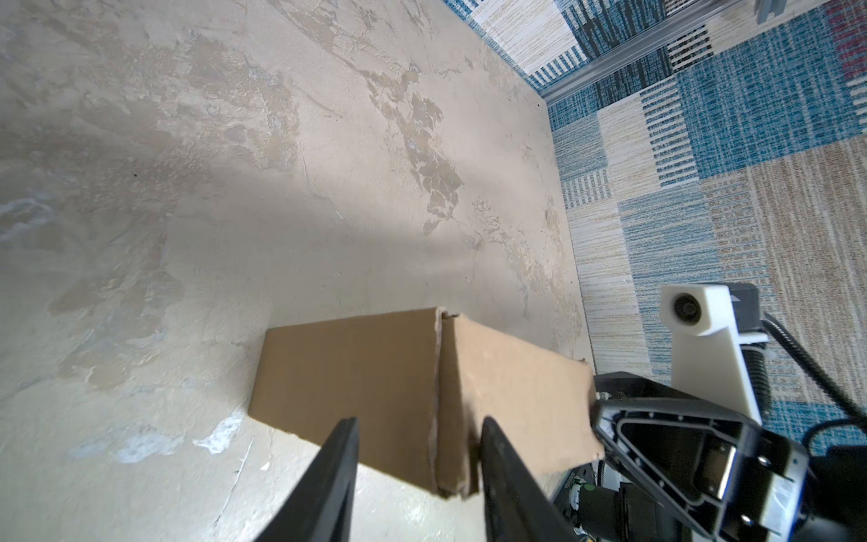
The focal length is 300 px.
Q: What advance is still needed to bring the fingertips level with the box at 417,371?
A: 14 mm
